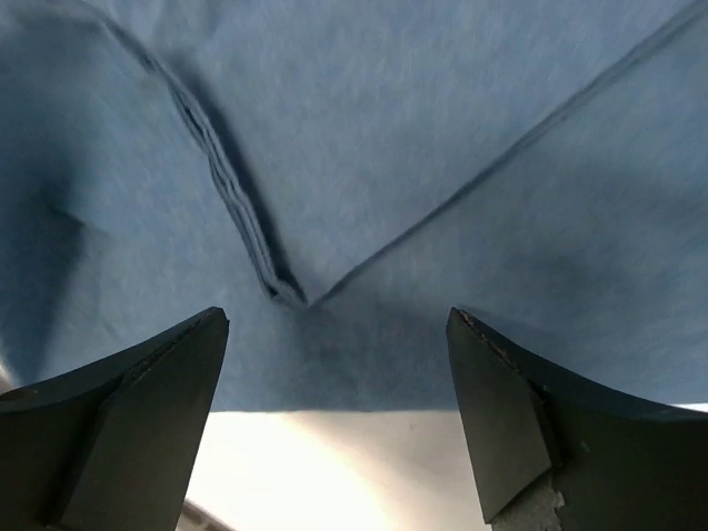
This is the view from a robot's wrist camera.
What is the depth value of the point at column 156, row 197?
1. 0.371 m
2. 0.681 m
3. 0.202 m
3
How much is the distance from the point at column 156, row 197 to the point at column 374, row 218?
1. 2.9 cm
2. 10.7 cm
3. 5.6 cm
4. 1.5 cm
2
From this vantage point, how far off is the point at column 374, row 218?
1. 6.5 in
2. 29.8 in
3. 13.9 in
1
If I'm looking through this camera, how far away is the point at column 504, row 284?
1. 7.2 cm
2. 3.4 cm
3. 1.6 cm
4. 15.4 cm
4
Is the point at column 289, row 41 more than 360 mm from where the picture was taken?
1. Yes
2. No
2
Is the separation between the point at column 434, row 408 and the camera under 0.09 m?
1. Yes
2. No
2
